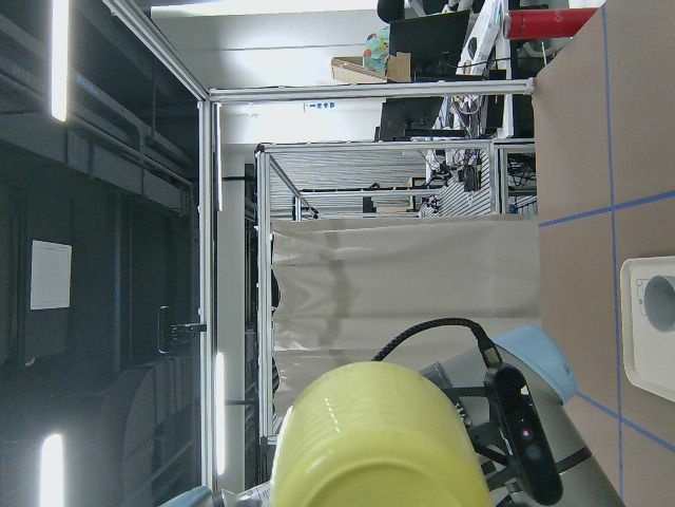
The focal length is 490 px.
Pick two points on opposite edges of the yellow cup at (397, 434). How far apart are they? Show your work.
Real span ~ 7.7 cm
Edge pixels: (280, 434), (466, 434)
Span in pixels = 466 - 280 = 186 px
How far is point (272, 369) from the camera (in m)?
1.987
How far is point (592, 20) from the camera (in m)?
0.996
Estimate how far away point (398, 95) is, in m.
1.354
